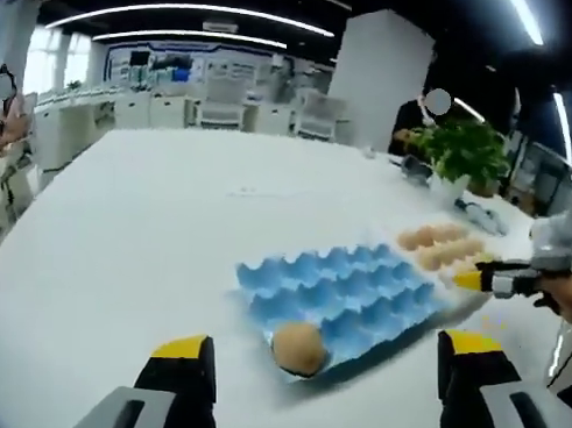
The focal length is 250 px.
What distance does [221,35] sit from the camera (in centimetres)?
487.4

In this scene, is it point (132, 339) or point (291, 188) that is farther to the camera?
point (291, 188)

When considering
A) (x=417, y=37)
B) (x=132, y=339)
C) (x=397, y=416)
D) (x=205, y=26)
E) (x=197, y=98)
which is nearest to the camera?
(x=397, y=416)

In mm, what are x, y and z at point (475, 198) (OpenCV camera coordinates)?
(959, -91, 989)

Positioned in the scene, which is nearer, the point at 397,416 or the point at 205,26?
the point at 397,416

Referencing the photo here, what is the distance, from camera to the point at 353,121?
10.519 feet

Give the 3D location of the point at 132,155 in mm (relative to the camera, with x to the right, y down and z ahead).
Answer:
(-437, -164, 585)

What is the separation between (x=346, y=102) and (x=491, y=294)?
3.496m

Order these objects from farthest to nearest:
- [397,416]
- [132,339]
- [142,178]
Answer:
[142,178]
[132,339]
[397,416]

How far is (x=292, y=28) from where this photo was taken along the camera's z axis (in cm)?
479.6

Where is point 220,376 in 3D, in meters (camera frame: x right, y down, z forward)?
(-0.062, 0.138, 0.175)

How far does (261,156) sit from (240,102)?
6.138 ft

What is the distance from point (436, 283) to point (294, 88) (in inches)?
133.49

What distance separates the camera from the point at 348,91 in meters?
3.244

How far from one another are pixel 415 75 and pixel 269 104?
224.2 centimetres

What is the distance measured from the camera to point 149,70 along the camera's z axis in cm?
403.8

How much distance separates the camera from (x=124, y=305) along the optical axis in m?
0.211

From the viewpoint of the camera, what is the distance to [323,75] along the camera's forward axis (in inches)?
227.06

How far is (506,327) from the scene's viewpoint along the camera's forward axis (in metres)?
0.251

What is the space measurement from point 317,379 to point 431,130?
2.861 feet

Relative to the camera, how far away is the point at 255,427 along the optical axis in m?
0.139

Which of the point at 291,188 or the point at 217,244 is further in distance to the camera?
the point at 291,188

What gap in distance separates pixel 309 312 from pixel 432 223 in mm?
476
